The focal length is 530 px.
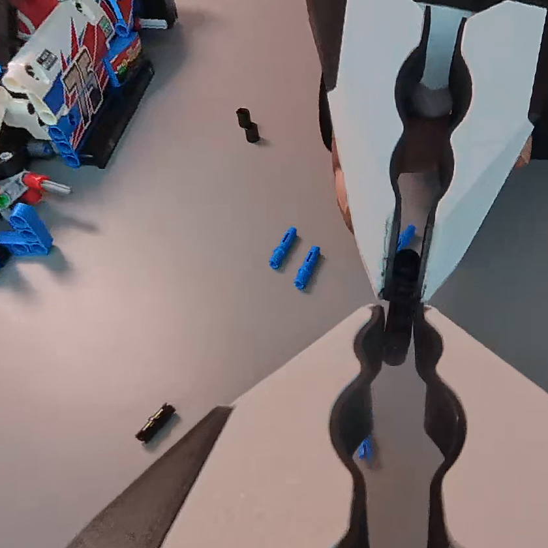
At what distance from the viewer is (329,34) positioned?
0.177 metres

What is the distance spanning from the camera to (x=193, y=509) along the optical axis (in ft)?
0.251

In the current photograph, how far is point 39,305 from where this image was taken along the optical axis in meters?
0.259

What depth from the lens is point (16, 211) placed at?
0.872 ft

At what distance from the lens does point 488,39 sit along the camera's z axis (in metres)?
0.168

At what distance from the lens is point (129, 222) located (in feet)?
0.947

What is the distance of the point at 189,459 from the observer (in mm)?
86

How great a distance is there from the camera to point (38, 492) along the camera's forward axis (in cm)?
19.6

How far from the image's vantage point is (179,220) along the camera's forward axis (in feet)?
0.936
